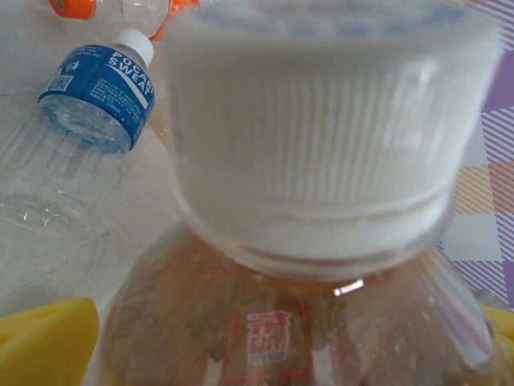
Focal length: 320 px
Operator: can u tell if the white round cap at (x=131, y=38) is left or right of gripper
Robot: Left
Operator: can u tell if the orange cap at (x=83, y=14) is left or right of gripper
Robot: Left
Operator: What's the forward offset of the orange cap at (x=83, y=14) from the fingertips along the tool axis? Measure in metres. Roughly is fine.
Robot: 0.18 m
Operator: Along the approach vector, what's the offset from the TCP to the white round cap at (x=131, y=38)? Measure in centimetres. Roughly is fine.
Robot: 19 cm
